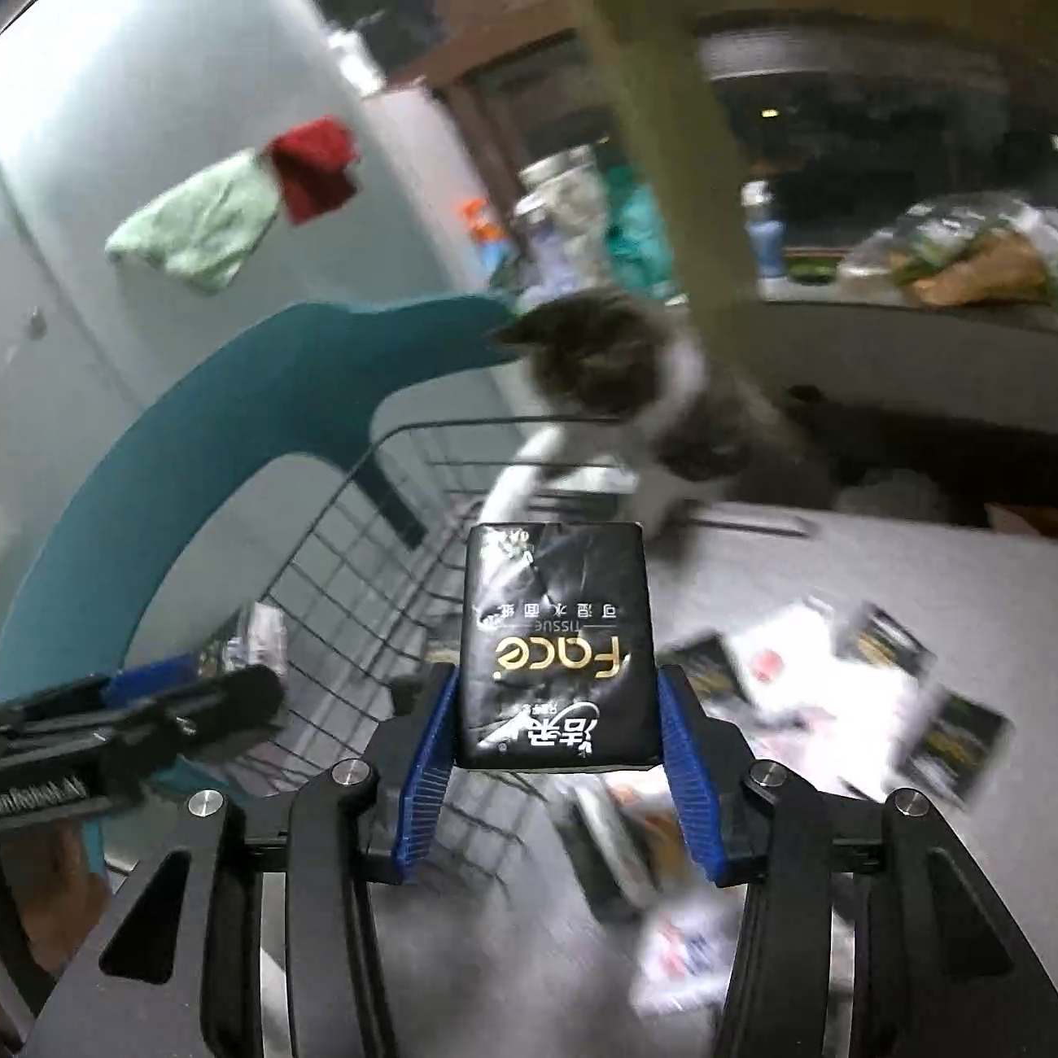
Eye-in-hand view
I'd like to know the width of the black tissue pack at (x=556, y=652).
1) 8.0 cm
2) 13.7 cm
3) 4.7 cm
3
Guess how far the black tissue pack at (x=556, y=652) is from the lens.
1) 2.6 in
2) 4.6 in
2
